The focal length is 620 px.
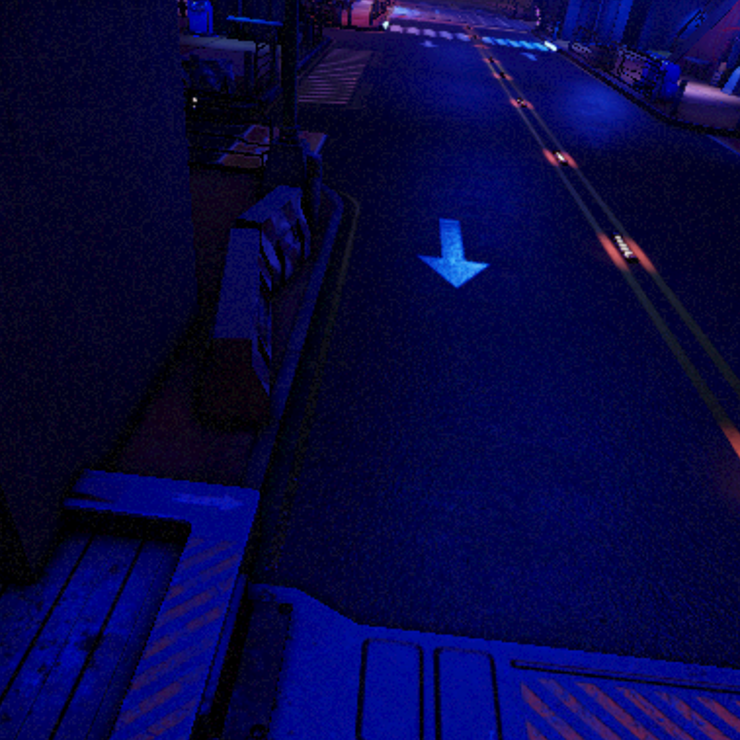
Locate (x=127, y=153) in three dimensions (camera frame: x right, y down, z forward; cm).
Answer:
(-182, -158, 490)

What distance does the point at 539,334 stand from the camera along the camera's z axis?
26.7 feet

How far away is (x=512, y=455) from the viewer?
19.4ft

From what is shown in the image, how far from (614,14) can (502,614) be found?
49.9 metres

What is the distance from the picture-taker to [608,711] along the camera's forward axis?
12.0ft

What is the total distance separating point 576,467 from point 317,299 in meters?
3.80

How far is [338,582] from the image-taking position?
14.4 feet

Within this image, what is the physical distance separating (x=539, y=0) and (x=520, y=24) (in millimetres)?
10310

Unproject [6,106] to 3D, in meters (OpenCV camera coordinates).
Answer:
(-1.85, -1.31, 3.35)

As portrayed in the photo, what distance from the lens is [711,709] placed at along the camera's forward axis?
3.76m

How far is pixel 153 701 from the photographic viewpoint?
10.1ft

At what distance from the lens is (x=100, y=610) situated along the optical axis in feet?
12.4

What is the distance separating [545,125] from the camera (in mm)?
20050

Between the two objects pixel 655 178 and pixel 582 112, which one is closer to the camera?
pixel 655 178

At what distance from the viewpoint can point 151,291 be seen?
5622 millimetres

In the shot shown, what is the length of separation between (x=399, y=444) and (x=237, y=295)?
201 centimetres

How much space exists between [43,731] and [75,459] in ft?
5.98

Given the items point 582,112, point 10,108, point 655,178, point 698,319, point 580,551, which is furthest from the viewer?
point 582,112

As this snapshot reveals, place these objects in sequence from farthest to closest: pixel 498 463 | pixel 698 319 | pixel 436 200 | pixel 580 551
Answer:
pixel 436 200
pixel 698 319
pixel 498 463
pixel 580 551

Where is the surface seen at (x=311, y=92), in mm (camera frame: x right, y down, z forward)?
(-1833, -8424, 20561)

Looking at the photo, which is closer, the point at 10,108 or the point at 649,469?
the point at 10,108

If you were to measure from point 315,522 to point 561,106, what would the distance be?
22.4m

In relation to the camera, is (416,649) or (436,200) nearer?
(416,649)
